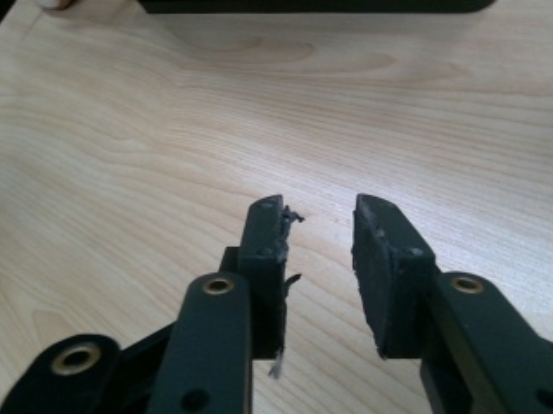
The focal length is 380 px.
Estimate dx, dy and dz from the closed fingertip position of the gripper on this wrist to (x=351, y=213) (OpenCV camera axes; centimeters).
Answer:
(2.3, -0.6, 6.4)

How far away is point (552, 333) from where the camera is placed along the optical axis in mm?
128

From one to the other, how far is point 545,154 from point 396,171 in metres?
0.059

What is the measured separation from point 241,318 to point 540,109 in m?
0.162

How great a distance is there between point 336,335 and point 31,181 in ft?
0.881

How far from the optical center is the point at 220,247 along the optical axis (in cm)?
20.1

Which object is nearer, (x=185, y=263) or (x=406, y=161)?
(x=406, y=161)

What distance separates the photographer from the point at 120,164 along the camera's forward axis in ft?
0.855

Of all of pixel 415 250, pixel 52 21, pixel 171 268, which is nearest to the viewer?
pixel 415 250

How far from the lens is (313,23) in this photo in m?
0.229

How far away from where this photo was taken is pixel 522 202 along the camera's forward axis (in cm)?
14.6

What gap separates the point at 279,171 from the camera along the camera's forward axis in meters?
0.202

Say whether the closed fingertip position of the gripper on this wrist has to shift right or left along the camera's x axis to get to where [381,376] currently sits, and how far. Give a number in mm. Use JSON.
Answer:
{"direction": "right", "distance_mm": 29}

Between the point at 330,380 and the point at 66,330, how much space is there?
0.545 ft

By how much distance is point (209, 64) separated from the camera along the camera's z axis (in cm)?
25.7

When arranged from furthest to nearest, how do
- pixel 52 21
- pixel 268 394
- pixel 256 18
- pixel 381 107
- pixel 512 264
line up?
pixel 52 21 > pixel 256 18 > pixel 381 107 > pixel 268 394 > pixel 512 264

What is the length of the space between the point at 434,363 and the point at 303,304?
101 millimetres

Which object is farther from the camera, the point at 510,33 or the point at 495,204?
the point at 510,33

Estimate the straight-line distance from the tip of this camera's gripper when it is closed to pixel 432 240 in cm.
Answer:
7.0

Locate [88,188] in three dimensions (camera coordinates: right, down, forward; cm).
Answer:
(-13.1, -1.3, 26.5)

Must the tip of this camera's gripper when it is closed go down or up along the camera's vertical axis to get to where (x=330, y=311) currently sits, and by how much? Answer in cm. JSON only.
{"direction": "down", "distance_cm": 3.7}

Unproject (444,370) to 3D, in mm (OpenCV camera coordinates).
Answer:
(32, 31, 69)

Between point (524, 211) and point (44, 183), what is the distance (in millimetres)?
313

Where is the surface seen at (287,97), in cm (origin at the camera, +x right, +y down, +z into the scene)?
(0.7, -6.4, 21.7)

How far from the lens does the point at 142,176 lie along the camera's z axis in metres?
0.246

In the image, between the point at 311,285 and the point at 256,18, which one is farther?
the point at 256,18

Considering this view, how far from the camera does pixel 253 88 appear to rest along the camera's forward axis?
232 mm
